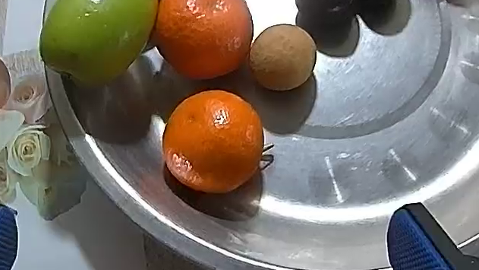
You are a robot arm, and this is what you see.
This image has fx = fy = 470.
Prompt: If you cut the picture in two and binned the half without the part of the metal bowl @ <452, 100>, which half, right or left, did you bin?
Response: Left.

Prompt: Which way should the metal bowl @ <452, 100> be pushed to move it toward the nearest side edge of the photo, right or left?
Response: Right.

